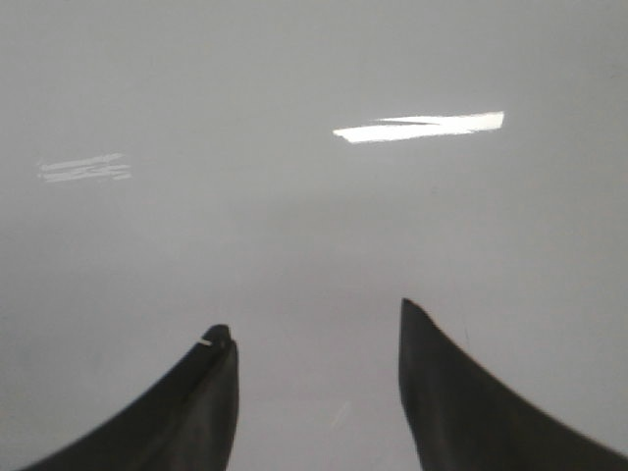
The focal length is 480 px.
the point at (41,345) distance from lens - 0.432 metres.
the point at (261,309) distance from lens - 0.400 metres.
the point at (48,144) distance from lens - 0.412 metres.
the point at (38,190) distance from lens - 0.417 metres.
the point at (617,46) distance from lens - 0.341 metres.
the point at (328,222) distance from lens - 0.384 metres.
